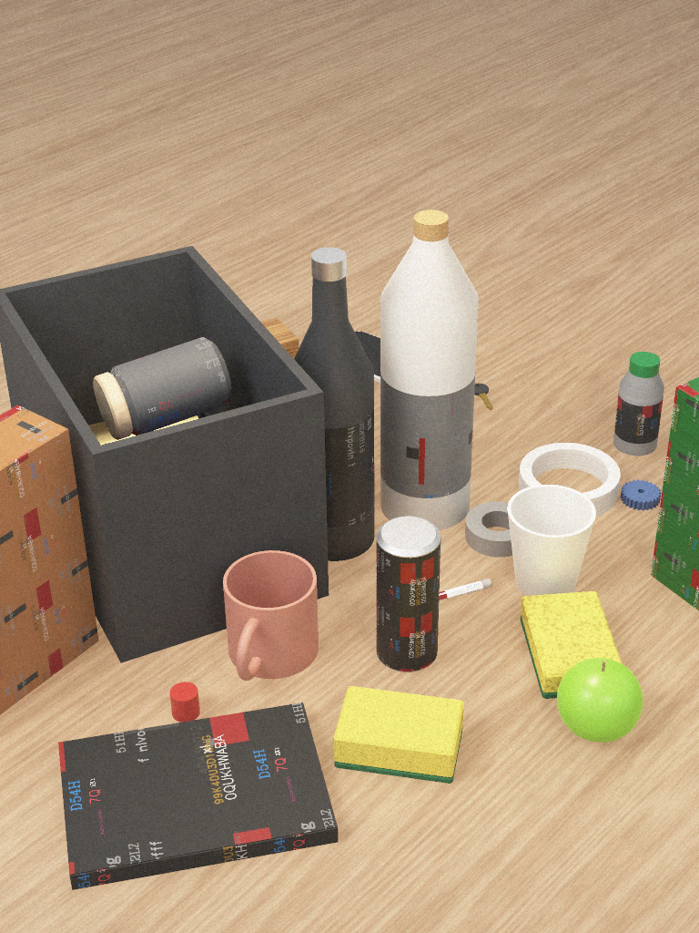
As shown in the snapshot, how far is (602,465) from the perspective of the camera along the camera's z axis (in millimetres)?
1499

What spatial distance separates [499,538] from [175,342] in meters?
0.381

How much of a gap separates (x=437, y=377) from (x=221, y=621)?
29.1 cm

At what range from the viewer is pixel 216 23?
8.707ft

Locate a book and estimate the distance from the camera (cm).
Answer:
(193, 795), 115.3 cm

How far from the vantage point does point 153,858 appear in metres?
1.103

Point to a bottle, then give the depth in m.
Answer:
(342, 407), 1.314 m

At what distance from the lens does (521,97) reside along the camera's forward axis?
2351mm

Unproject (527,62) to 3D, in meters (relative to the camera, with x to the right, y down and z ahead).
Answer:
(0.294, -0.668, 2.477)

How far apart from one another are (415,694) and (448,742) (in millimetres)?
58

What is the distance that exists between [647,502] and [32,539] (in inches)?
23.87

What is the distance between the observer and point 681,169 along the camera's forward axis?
83.57 inches

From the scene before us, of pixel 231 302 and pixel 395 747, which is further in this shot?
pixel 231 302

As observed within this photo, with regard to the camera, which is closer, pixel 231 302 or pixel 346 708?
pixel 346 708

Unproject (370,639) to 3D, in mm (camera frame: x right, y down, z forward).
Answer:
(19, 152, 1321)

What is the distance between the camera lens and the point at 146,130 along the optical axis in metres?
2.261

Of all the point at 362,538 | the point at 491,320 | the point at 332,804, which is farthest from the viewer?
the point at 491,320

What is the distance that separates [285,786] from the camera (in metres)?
1.159

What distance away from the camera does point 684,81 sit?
2399mm
